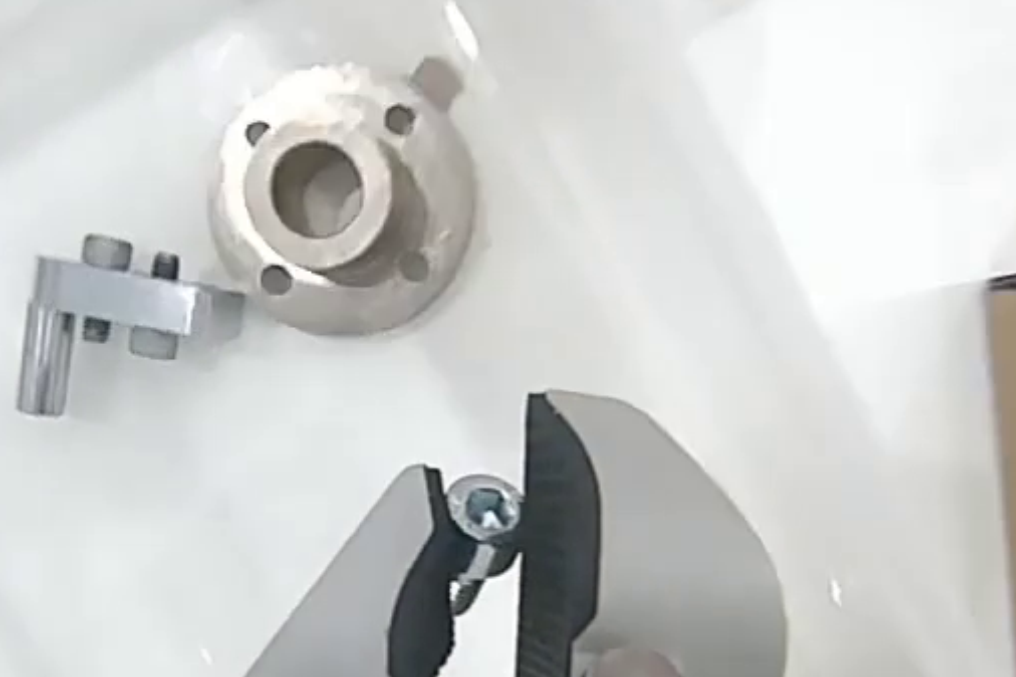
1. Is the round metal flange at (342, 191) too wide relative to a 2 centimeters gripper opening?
Yes
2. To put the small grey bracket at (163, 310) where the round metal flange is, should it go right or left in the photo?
Right
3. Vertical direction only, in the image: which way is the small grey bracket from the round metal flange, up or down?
Down
